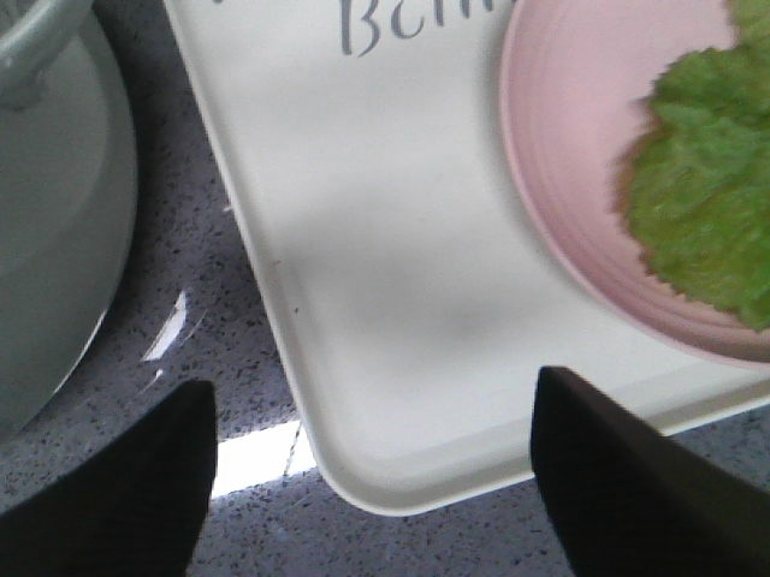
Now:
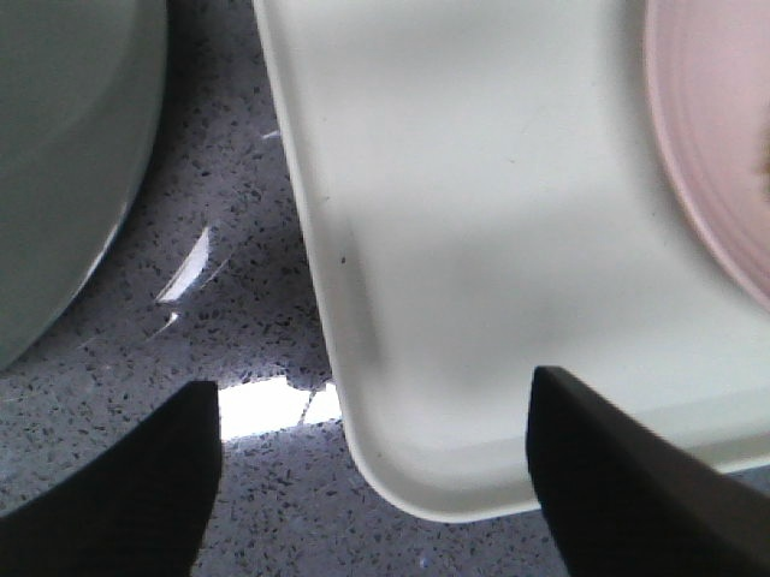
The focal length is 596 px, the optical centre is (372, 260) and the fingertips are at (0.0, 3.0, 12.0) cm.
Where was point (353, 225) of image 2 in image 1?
[302, 280]
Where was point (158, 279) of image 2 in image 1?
[144, 341]
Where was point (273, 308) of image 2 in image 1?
[243, 355]
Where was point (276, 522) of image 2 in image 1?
[262, 534]
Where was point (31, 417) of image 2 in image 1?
[46, 467]
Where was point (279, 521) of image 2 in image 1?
[265, 533]
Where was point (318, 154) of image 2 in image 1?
[266, 226]
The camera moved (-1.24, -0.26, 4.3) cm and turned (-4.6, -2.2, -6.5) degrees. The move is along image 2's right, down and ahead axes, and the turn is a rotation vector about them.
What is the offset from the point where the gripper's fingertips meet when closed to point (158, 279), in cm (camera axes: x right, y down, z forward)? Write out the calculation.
Match in image 1: (144, 341)
Lens distortion: small, but there's too little parallax to triangulate reliably
Estimated depth ≈ 18.8 cm
Right of the camera = (x − centre x) × depth / focal length = (158 − 372) × 18.8 / 596 = -6.8 cm
Down from the camera = (y − centre y) × depth / focal length = (279 − 260) × 18.8 / 596 = 0.6 cm
From the fingertips = (right, down, depth) − fingertips = (-6.8, 0.6, 18.8) − (0.0, 3.0, 12.0) = (-6.8, -2.4, 6.8) cm
Would the fingertips close on that exact spot? no
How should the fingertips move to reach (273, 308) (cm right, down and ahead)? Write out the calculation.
Match in image 1: (243, 355)
Lens distortion: small
With the camera's turn undone = (243, 355) rotated by (4.6, 2.2, 6.5) degrees = (261, 292)
Disparity in y = 292 − 308 = -16 px
Pixels from centre = 292 − 260 = 32 px
Depth = (focal length × move down − pixels from centre × move ahead) / disparity = (596 × (-0.26) − 32 × 4.3) / (-16) = (-154.96 − 137.6) / (-16) = -292.56 / (-16) = 18.3 cm
Right of the camera = (x − centre x) × depth / focal length = (273 − 372) × 18.3 / 596 = -3.0 cm
Down from the camera = (y − centre y) × depth / focal length = (308 − 260) × 18.3 / 596 = 1.5 cm
From the fingertips = (right, down, depth) − fingertips = (-3.0, 1.5, 18.3) − (0.0, 3.0, 12.0) = (-3.0, -1.5, 6.3) cm
Would the fingertips close on that exact spot? no
